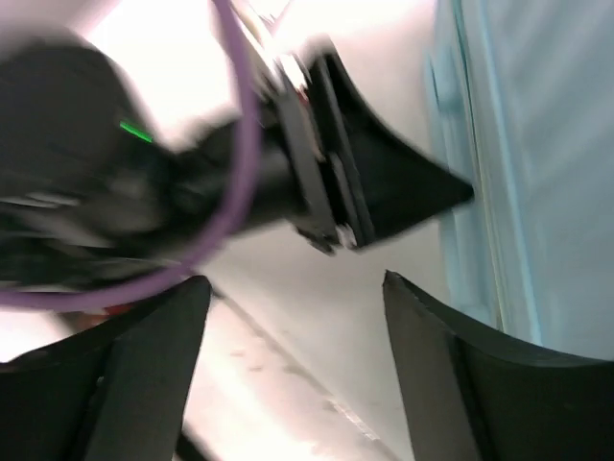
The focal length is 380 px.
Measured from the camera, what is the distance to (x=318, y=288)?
1.042ft

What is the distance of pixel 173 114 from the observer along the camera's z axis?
403 mm

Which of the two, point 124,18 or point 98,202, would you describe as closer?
point 98,202

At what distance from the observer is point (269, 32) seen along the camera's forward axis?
1.333 ft

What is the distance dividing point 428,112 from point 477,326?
28.9cm

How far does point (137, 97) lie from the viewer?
42.0cm

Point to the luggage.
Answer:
(537,143)

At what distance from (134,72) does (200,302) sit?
1.281ft

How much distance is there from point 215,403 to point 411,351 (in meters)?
0.246

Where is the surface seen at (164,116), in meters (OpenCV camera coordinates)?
(-0.156, -0.116, 0.405)

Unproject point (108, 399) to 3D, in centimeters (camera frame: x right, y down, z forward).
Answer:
(-4.1, 3.6, 7.6)

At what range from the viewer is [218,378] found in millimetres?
311

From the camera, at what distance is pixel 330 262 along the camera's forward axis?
1.056ft

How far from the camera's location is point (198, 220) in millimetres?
157

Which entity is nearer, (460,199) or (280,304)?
(460,199)

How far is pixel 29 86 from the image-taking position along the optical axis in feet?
0.340

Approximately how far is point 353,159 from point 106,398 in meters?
0.134

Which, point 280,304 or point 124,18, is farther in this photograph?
point 124,18

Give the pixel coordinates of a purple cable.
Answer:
(241, 163)
